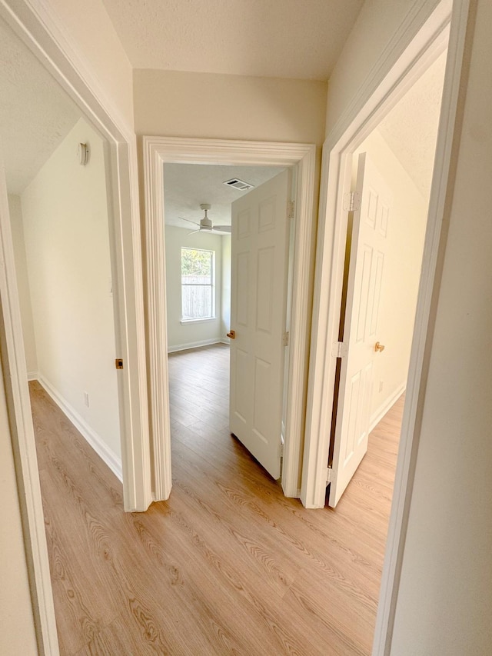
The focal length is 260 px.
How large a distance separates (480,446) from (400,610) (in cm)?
59

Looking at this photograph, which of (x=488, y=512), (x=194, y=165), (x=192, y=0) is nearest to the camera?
(x=488, y=512)

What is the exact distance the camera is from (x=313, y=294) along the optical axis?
1493 mm

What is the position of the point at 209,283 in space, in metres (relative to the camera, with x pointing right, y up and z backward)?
(-0.87, 1.06, -6.05)

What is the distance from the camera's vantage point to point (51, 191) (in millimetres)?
2303

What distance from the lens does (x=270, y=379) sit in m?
1.79

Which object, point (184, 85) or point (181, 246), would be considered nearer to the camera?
point (184, 85)

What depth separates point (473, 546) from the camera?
1.65 ft

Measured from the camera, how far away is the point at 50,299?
274 cm

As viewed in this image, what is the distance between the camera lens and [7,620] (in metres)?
0.58

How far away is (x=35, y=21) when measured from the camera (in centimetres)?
68

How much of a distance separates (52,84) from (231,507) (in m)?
2.66

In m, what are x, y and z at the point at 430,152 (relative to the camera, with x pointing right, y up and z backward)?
(1.45, 1.37, -2.00)

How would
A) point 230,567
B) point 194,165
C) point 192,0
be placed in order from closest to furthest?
point 192,0
point 230,567
point 194,165

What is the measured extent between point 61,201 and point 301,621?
123 inches

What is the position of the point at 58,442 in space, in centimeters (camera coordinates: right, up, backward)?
(-162, -99, -221)

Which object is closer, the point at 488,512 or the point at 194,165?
the point at 488,512

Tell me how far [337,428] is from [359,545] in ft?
2.01

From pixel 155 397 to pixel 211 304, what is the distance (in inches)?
187

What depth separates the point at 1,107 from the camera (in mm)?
1526

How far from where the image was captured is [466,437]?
0.52 m

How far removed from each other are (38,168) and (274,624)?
371 centimetres

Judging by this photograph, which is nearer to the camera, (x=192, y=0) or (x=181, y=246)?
(x=192, y=0)
